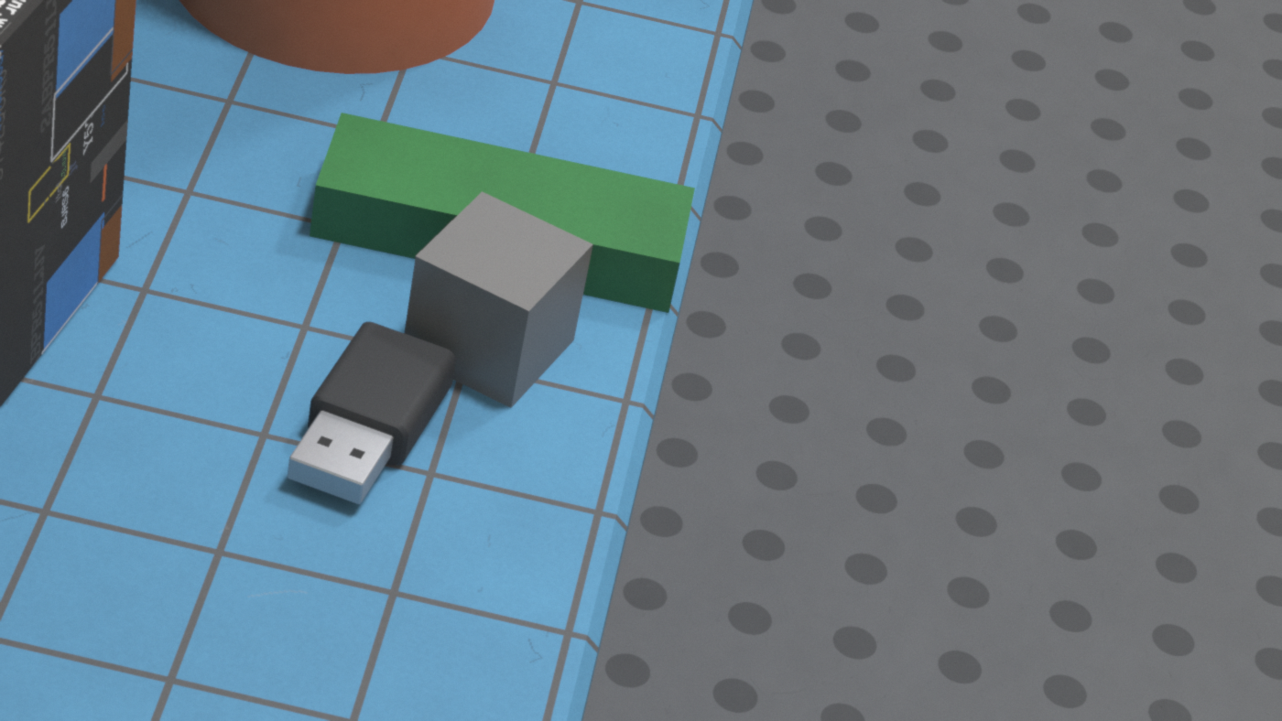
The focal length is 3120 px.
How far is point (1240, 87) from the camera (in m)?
2.081
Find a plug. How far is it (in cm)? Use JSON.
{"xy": [370, 410], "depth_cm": 47.2}
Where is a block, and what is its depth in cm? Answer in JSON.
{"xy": [499, 295], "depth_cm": 47.8}
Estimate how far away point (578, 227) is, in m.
0.509
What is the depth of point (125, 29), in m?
0.467
